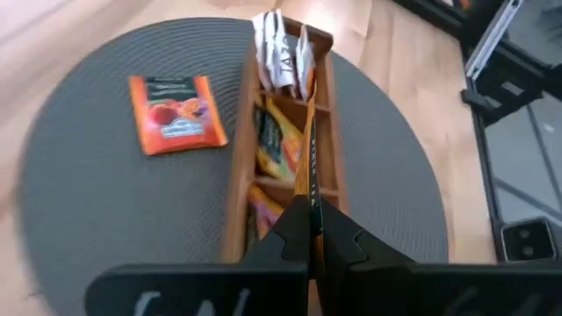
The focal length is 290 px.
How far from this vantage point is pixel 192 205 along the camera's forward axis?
0.21 meters

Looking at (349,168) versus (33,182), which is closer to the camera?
(33,182)

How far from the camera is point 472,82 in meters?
0.48

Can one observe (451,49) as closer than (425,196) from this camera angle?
No

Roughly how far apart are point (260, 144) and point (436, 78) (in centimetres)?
37.4

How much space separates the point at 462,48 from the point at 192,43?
1.669 ft

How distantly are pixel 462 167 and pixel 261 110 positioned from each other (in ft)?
0.94

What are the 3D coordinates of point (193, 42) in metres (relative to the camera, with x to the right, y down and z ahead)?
(-0.092, -0.121, 0.289)

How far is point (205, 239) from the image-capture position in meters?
0.20

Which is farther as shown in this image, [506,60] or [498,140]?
[498,140]

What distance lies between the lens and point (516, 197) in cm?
180.7

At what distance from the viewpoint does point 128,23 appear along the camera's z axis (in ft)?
0.90

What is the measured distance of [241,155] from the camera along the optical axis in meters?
0.20

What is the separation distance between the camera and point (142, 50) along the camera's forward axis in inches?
10.30

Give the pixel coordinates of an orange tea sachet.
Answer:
(305, 171)

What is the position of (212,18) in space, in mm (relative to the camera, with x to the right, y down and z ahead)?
(-79, -159, 317)

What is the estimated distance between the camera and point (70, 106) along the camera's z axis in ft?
0.70

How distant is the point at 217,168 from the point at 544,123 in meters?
3.30
